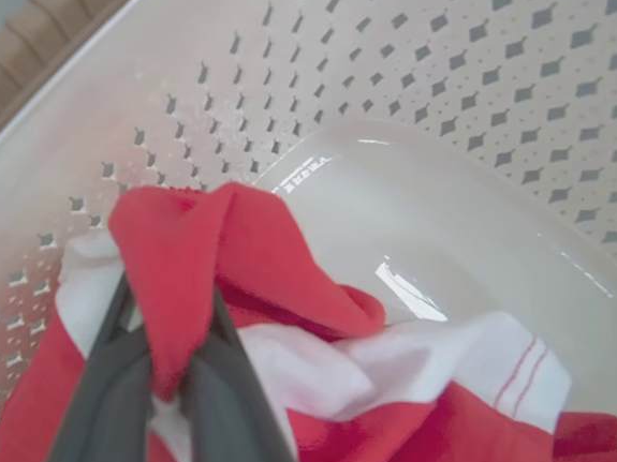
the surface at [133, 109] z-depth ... 5.6 inches
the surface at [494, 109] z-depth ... 9.0 inches
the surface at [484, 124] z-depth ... 9.4 inches
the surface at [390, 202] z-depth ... 11.0 inches
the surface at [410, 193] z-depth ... 10.9 inches
